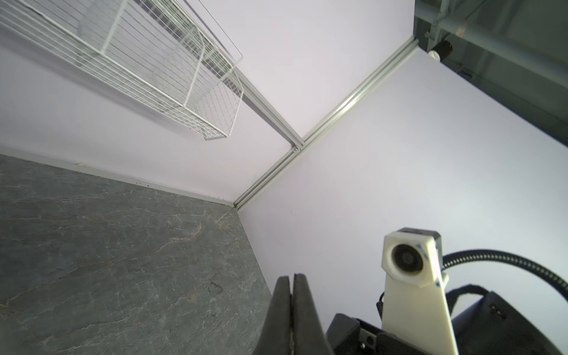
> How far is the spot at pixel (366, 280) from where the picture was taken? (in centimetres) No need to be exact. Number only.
64
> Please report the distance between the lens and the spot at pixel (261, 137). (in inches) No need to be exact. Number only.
28
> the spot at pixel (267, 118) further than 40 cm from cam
yes
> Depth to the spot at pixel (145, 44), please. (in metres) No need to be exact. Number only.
0.37
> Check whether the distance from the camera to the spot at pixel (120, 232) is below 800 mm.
yes
